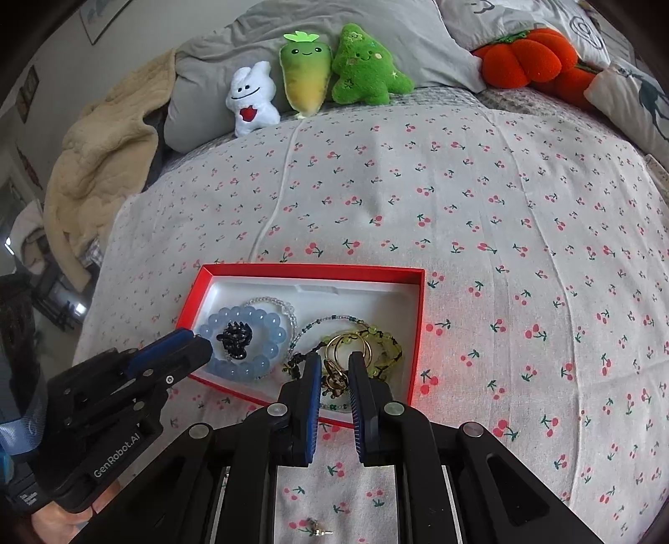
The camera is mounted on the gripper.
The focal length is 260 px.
(1) I'd like the distance from the camera to the point at (393,452). Report lengths in cm. A rough figure will do.
Solution: The camera is 6 cm from the point at (393,452).
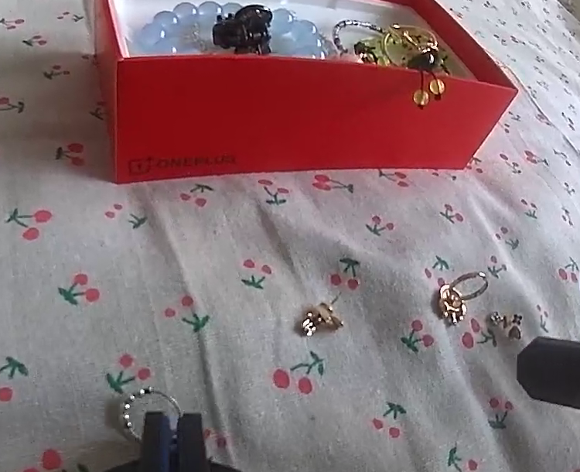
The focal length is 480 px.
(2) I'd like the distance from the camera to the point at (477,301). Report lengths in cm. A rough figure will do.
Solution: The camera is 18 cm from the point at (477,301).
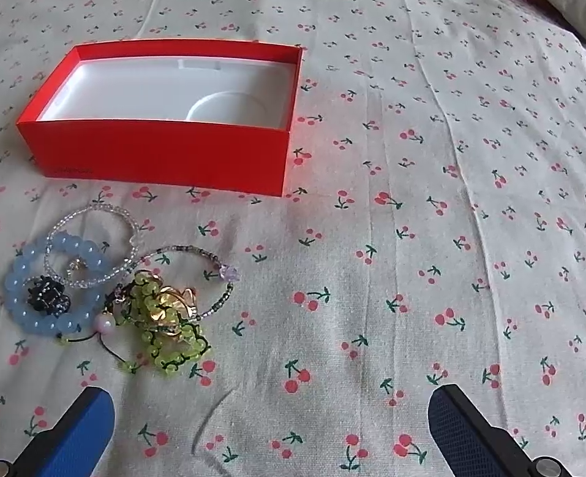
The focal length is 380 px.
(3) I'd like the distance from the camera to the point at (448,78). Report lengths in cm. A rough figure will do.
Solution: The camera is 35 cm from the point at (448,78).
